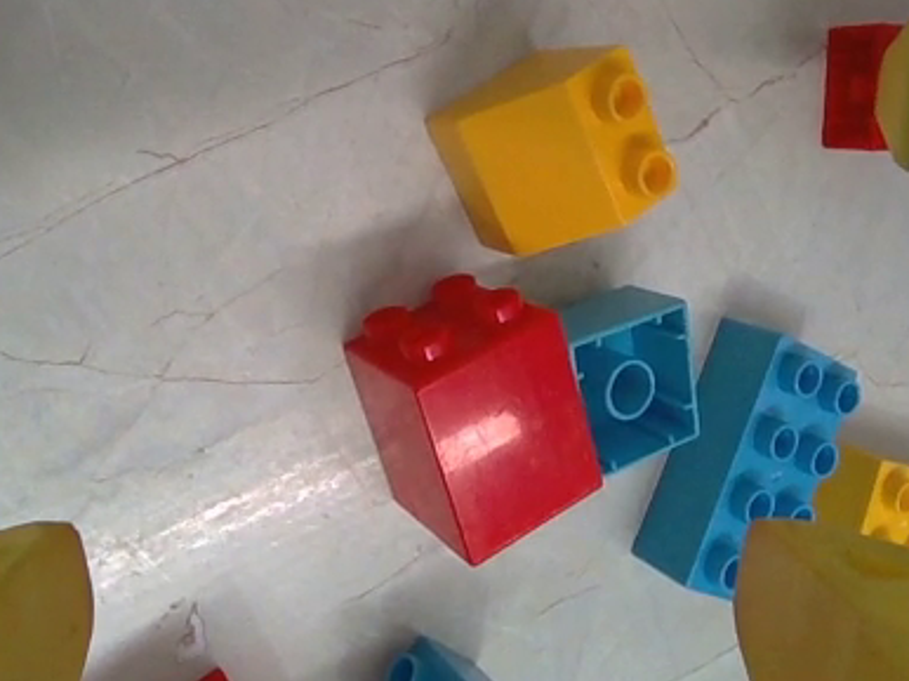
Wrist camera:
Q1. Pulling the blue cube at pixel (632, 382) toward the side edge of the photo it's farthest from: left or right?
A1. Left.

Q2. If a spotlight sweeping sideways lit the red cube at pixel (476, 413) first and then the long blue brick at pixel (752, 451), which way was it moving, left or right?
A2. Right.

